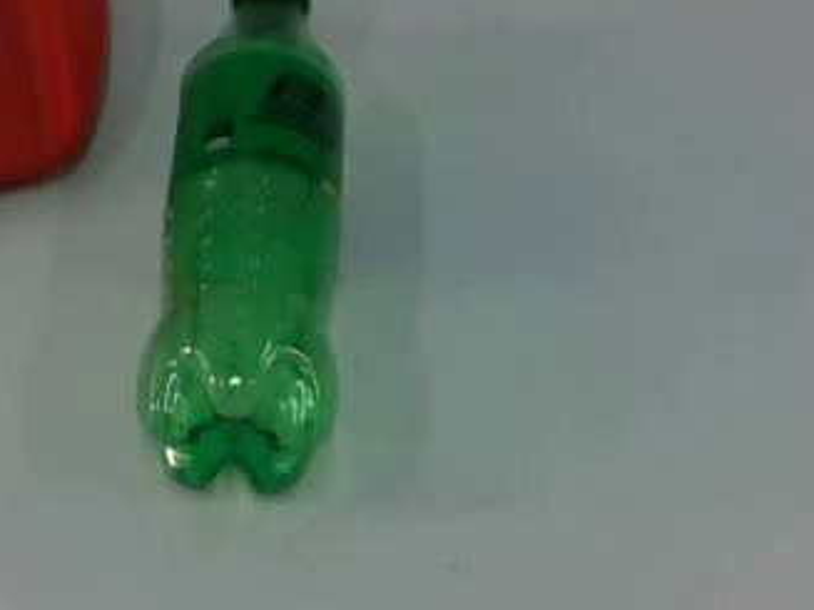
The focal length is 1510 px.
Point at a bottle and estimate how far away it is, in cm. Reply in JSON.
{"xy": [240, 367], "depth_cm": 45.4}
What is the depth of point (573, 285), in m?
0.537
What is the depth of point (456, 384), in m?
0.510
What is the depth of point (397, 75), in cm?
61.7
